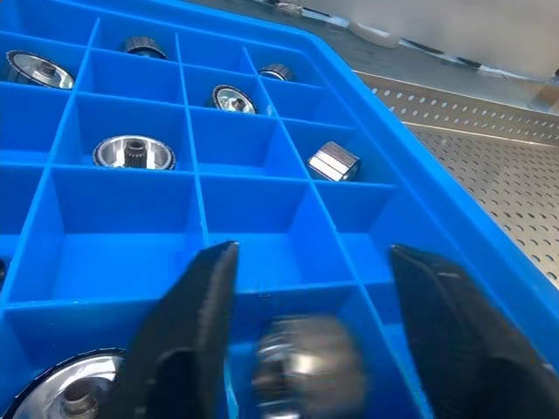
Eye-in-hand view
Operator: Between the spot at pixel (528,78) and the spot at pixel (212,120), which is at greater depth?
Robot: spot at pixel (528,78)
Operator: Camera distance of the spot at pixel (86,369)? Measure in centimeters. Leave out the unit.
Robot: 9
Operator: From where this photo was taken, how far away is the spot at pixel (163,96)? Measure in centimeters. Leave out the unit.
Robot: 21
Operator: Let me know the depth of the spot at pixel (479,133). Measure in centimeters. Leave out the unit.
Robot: 42
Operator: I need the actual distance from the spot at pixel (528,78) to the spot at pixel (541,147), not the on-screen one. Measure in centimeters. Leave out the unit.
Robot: 38
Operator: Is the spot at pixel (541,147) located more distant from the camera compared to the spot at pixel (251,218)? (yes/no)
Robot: yes
